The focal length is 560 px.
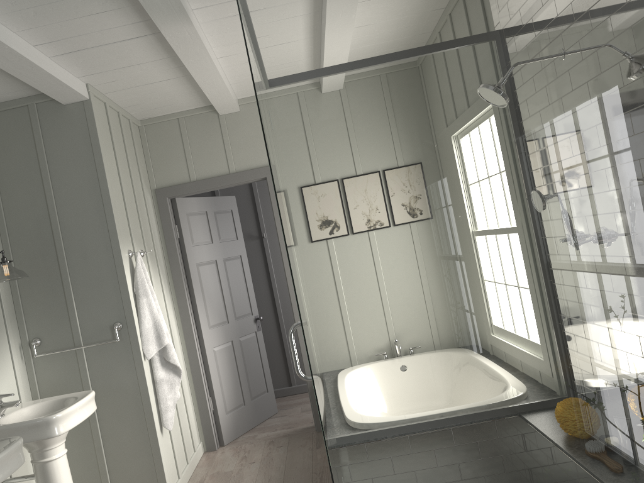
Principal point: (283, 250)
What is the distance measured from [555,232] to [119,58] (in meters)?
2.63

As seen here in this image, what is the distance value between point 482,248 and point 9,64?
2495 millimetres

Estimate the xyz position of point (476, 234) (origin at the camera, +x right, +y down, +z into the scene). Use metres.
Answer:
(0.56, -0.04, 1.62)

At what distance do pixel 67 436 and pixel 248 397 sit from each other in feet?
5.75

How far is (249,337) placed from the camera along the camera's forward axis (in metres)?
5.12

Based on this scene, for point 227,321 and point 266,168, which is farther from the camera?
point 227,321

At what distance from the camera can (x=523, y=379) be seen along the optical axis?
1.61m

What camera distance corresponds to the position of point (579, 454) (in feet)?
5.25

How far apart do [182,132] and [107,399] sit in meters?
2.19

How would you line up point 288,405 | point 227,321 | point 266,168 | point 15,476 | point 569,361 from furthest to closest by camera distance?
1. point 288,405
2. point 227,321
3. point 266,168
4. point 15,476
5. point 569,361

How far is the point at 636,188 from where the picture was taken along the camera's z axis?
159cm

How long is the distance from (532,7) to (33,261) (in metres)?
3.17

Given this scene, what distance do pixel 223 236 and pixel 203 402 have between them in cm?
146

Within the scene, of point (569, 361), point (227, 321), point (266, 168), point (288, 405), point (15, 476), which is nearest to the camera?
point (569, 361)

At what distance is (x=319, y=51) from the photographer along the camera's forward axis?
64.5 inches

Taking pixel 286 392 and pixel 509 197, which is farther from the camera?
pixel 286 392

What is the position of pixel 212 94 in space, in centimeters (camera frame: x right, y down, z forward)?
(-50, -111, 397)

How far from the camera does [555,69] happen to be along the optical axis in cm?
160

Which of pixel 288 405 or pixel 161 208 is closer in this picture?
pixel 161 208

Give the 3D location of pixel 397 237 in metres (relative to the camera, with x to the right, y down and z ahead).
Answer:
(0.34, -0.04, 1.63)

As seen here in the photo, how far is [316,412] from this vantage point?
4.50m

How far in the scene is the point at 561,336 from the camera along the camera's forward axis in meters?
1.60

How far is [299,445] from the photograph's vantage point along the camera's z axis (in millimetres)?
4281
